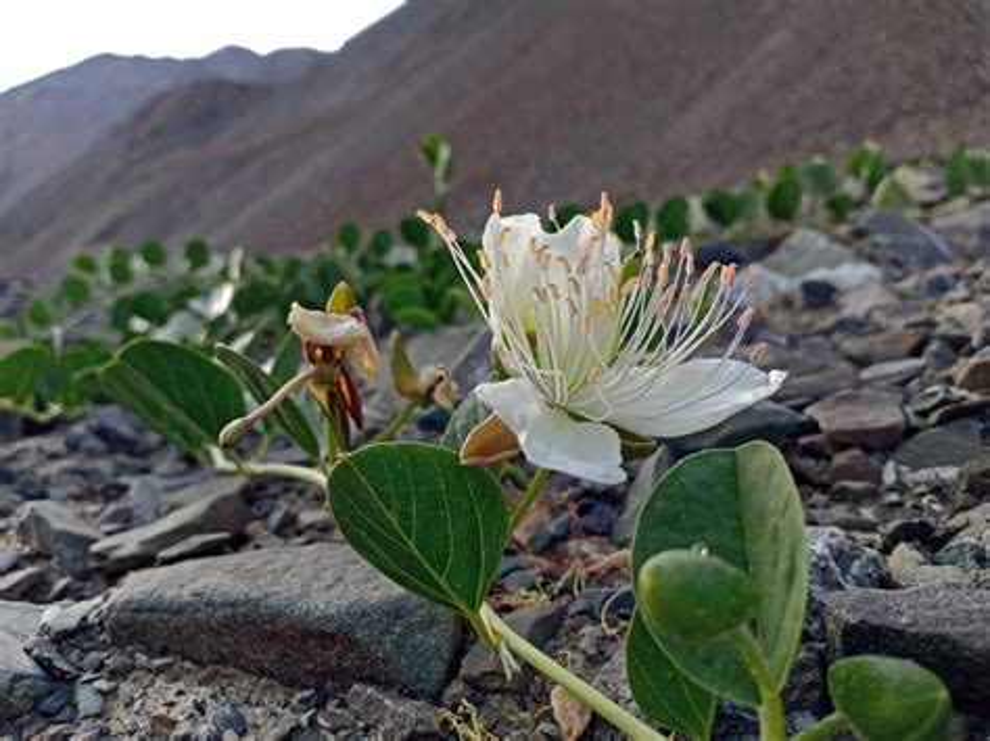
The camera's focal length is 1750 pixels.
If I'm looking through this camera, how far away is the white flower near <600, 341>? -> From the viewpoint of this photo, the white flower near <600, 341> is 342mm away.
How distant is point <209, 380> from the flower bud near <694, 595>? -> Going straight from the flower bud near <694, 595> to point <209, 380> covers 221mm.
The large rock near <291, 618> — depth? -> Relative to the camera, the large rock near <291, 618> sits at a depth of 362mm.
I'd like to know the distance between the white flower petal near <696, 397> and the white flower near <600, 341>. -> Going straight from the white flower petal near <696, 397> to the white flower near <600, 341> covers 22mm.
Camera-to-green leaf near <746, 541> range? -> The estimated depth of the green leaf near <746, 541> from the camera is 289mm.
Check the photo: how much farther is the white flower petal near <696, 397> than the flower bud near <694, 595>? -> The depth of the white flower petal near <696, 397> exceeds that of the flower bud near <694, 595> by 89mm.
